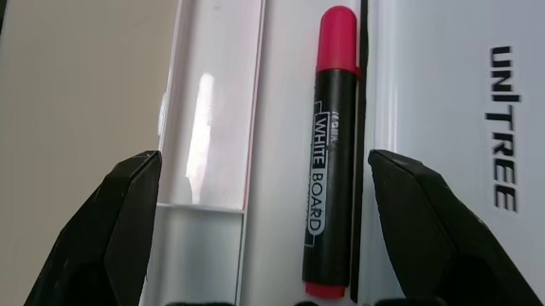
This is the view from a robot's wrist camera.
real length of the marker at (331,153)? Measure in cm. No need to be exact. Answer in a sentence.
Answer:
Measured end to end, the marker at (331,153) is approximately 12 cm.
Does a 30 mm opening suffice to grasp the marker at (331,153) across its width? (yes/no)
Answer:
Yes
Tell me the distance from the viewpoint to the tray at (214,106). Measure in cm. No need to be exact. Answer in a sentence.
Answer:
From the viewpoint of this photo, the tray at (214,106) is 16 cm away.
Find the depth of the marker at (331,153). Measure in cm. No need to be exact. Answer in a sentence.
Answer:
The distance between the lens and the marker at (331,153) is 15 cm.
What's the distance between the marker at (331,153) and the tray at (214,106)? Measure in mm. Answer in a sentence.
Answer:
The estimated distance from the tray at (214,106) to the marker at (331,153) is 53 mm.
